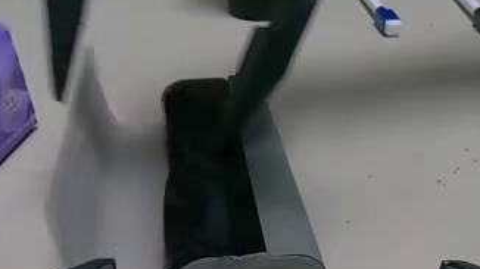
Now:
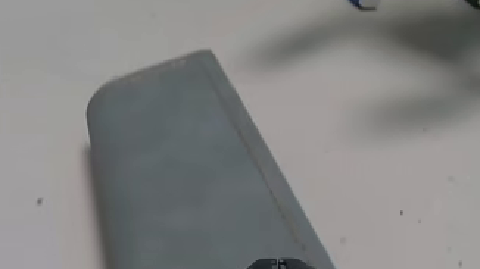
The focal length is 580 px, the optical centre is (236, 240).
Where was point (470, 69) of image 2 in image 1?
[461, 81]
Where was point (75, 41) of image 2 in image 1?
[155, 56]
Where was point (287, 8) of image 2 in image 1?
[325, 34]
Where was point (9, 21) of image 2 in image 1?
[109, 41]
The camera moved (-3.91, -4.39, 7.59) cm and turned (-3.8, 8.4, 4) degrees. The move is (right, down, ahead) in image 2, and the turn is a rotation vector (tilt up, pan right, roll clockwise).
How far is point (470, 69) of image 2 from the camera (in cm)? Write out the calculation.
In image 1: (461, 81)
Lens distortion: small
With the camera's turn undone = (461, 81) rotated by (3.8, -8.4, -4) degrees = (359, 34)
Disparity in x = 359 - 470 = -111 px
Pixels from centre = 359 - 236 = 123 px
Depth = (focal length * move right - pixels from centre * move ahead) / disparity = (580 * (-3.91) - 123 * 7.59) / (-111) = (-2267.8 - 933.57) / (-111) = -3201.37 / (-111) = 28.8 cm
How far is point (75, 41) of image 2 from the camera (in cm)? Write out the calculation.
In image 1: (155, 56)
Lens distortion: small
With the camera's turn undone = (155, 56) rotated by (3.8, -8.4, -4) degrees = (48, 15)
Disparity in x = 48 - 75 = -27 px
Pixels from centre = 48 - 236 = -188 px
Depth = (focal length * move right - pixels from centre * move ahead) / disparity = (580 * (-3.91) - (-188) * 7.59) / (-27) = (-2267.8 - (-1426.92)) / (-27) = -840.88 / (-27) = 31.1 cm
